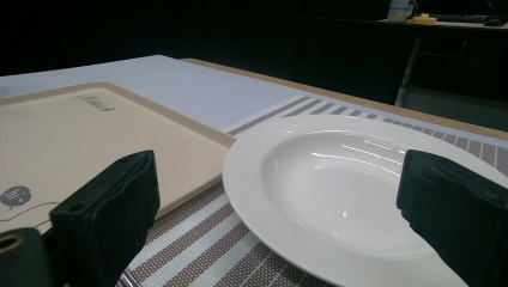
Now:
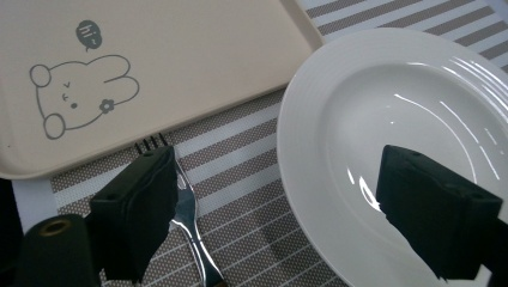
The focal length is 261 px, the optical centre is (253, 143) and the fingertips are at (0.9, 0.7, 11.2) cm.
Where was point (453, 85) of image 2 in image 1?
[352, 137]
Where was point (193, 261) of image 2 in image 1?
out of view
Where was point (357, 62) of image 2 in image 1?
[273, 140]
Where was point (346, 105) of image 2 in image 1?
[281, 172]
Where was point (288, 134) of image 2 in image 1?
[240, 198]
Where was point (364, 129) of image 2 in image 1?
[306, 185]
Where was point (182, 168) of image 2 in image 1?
[136, 280]
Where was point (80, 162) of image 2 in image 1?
out of view
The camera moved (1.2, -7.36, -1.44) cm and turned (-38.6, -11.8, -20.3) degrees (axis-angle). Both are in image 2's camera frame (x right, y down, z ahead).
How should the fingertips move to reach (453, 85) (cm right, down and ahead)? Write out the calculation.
Same point in image 1: (352, 137)
Lens distortion: small
Corrected for the turn = (352, 137) rotated by (38.6, 11.8, 20.3) degrees = (489, -17)
Shift in y = -17 - 85 = -102 px
Pixels from centre = -17 - 143 = -160 px
Depth = (focal length * move down - pixels from centre * move ahead) / shift = (261 * (-7.36) - (-160) * (-1.44)) / (-102) = (-1920.96 - 230.4) / (-102) = -2151.36 / (-102) = 21.1 cm
Right of the camera = (x - centre x) * depth / focal length = (453 - 253) * 21.1 / 261 = 16.2 cm
Down from the camera = (y - centre y) * depth / focal length = (85 - 143) * 21.1 / 261 = -4.7 cm
Offset = (right, down, depth) - fingertips = (16.2, -4.7, 21.1) - (0.9, 0.7, 11.2) = (15.3, -5.4, 9.9) cm
Would closing now pinch that exact spot? no
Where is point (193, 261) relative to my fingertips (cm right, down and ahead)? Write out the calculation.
Same point in image 1: out of view, so can't triangulate
Estimated depth ≈ 16.9 cm
Right of the camera = (x - centre x) * depth / focal length = (193 - 253) * 16.9 / 261 = -3.9 cm
Down from the camera = (y - centre y) * depth / focal length = (261 - 143) * 16.9 / 261 = 7.6 cm
Offset = (right, down, depth) - fingertips = (-3.9, 7.6, 16.9) - (0.9, 0.7, 11.2) = (-4.8, 6.9, 5.7) cm
Would closing now pinch that exact spot? no
